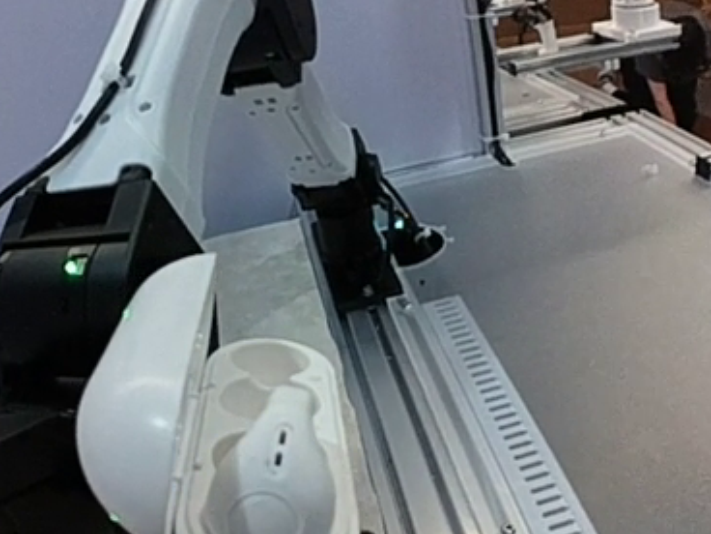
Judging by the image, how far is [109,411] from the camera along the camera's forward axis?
0.245 ft

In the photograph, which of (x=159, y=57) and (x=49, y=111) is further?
(x=49, y=111)

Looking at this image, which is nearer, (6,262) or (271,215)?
(6,262)

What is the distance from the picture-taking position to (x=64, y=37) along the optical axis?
74.5cm

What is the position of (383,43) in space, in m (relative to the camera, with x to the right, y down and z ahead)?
(0.041, -0.292, 0.833)

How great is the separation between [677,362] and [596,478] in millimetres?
142

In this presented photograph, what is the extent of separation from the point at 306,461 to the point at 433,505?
0.383m

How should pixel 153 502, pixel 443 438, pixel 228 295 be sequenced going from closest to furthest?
pixel 153 502 → pixel 443 438 → pixel 228 295

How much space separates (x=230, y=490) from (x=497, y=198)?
76.8 cm

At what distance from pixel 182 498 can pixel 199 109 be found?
24.3 centimetres

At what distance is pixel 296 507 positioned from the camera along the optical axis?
73 millimetres

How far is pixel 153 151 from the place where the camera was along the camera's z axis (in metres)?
0.242

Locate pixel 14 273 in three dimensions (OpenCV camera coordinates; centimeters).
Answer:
(-12.3, 0.4, 21.6)

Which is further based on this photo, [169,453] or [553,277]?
[553,277]

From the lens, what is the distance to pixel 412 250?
0.718 meters

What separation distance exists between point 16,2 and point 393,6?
492 millimetres

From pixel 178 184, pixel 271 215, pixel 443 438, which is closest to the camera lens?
pixel 178 184

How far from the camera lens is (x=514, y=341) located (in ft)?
1.858

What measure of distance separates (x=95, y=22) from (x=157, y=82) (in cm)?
59.2

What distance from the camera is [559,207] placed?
756 mm

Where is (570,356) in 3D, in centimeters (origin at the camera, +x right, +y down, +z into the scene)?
(18.2, 7.6, 53.4)

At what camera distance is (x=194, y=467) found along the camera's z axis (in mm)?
78

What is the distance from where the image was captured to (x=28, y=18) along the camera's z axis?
0.724 meters
